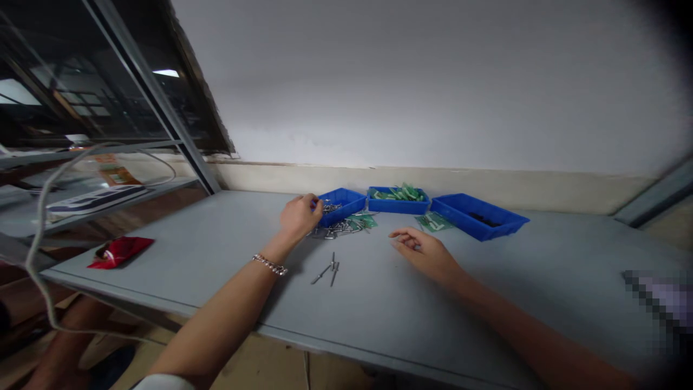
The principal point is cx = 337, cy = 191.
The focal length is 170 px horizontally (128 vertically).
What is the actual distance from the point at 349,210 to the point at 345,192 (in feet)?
0.29

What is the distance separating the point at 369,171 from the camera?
468mm

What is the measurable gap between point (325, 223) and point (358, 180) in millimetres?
199

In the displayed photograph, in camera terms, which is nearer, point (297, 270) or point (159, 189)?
point (297, 270)

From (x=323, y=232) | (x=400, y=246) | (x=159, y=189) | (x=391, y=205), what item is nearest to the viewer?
(x=400, y=246)

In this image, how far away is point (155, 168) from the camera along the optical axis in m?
0.66

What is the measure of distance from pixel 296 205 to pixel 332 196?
0.601ft

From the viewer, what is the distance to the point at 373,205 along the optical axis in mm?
419

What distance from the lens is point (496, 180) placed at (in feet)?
1.34

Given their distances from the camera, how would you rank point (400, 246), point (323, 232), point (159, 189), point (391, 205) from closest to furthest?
point (400, 246), point (323, 232), point (391, 205), point (159, 189)

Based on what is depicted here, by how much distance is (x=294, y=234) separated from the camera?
265 millimetres

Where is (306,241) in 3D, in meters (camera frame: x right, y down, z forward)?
(-0.062, 0.135, 0.338)

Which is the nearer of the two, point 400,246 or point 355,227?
point 400,246

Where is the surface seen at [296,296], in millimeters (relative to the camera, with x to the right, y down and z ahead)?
(-58, 197, 237)

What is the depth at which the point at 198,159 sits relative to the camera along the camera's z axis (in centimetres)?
53.0

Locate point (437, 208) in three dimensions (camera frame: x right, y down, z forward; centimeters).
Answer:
(24.2, 5.5, 40.3)

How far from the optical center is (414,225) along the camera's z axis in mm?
383

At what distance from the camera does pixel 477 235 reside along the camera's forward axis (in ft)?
1.06

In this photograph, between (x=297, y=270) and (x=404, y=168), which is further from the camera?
(x=404, y=168)

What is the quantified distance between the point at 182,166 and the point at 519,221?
3.315 feet

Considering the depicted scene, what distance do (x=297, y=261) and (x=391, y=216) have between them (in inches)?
9.86

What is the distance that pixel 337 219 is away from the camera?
389 millimetres

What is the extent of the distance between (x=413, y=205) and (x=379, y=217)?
90mm
